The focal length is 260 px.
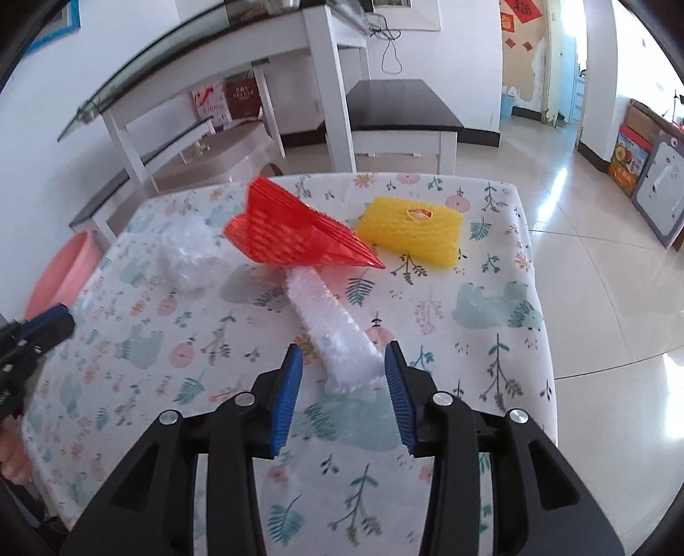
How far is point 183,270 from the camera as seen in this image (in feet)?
0.561

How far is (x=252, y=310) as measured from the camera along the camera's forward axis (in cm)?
17.9

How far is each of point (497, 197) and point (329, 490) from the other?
0.857 ft

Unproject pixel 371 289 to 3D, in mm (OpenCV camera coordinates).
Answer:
(19, 5, 177)

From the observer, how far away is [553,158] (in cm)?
129.1

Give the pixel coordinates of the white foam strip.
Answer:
(331, 329)

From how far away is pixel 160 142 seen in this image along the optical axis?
1.044 meters

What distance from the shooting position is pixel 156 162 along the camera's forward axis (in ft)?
2.749

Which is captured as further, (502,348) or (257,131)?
(257,131)

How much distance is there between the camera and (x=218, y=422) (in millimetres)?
64

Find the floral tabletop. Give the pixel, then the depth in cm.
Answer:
(492, 308), 14.8 cm

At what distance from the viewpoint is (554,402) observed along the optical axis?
9.7 centimetres

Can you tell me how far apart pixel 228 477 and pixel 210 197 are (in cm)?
31.6

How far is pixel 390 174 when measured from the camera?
24.2 centimetres

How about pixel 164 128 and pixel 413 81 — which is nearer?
pixel 413 81

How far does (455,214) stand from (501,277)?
5.9 cm

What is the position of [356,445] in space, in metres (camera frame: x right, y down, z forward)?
(0.007, 0.083, 0.115)

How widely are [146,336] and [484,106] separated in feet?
6.042

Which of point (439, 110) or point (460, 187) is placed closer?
point (460, 187)
